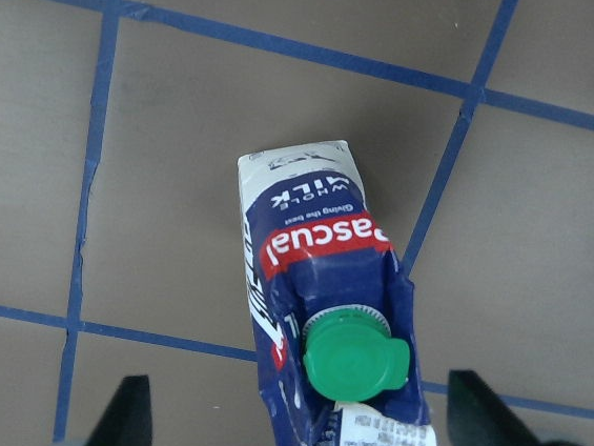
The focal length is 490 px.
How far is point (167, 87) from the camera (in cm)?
31.6
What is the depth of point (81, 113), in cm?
32.1
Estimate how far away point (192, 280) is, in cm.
37.0
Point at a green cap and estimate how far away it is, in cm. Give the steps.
Location: (354, 360)
Endpoints: (305, 355), (409, 355)
Size in the image = 409 - 305 = 104 px
Real size ≈ 3.5 cm
Distance = focal length * real size / size in the image = 490 * 3.5 / 104 = 16.5 cm
